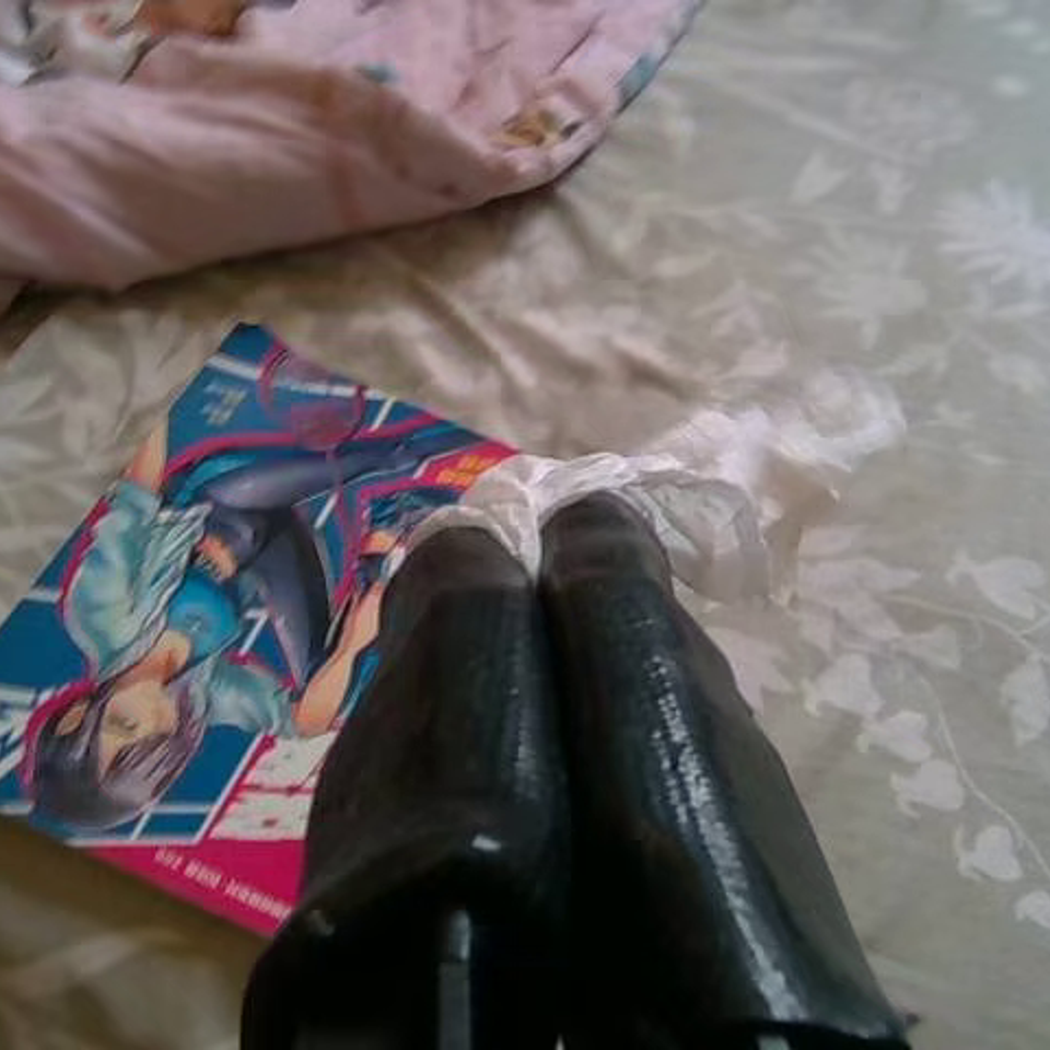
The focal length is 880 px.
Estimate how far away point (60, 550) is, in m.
0.33
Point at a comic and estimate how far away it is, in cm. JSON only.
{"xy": [154, 709], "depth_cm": 31.0}
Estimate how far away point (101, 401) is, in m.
0.39
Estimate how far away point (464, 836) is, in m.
0.07
